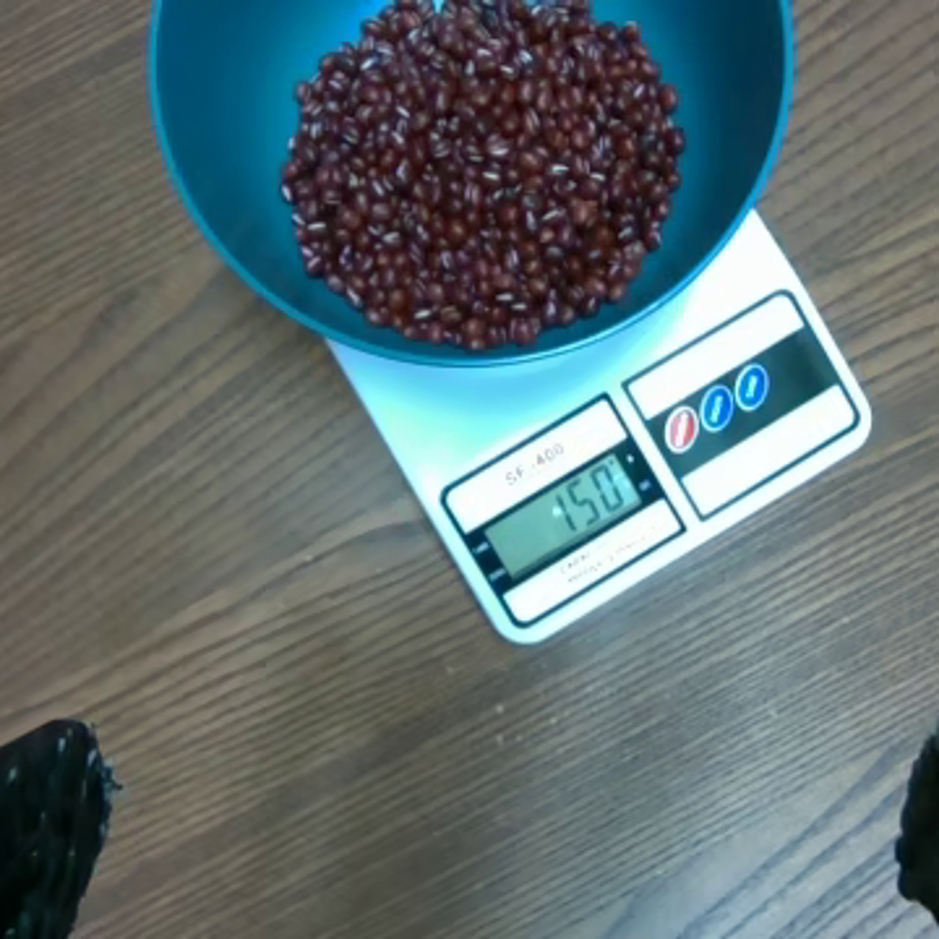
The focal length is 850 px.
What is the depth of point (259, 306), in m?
0.318
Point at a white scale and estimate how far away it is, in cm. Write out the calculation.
Pixel: (596, 455)
Edges: (420, 502), (800, 284)
Apparent size = √((800 − 420)² + (502 − 284)²) = 438 px
Physical size ≈ 15.2 cm
Depth = focal length × physical size / apparent size = 850 × 15.2 / 438 = 29.5 cm
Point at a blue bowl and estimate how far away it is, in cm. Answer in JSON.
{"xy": [236, 48], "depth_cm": 24.7}
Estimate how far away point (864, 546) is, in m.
0.308
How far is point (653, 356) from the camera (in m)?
0.293
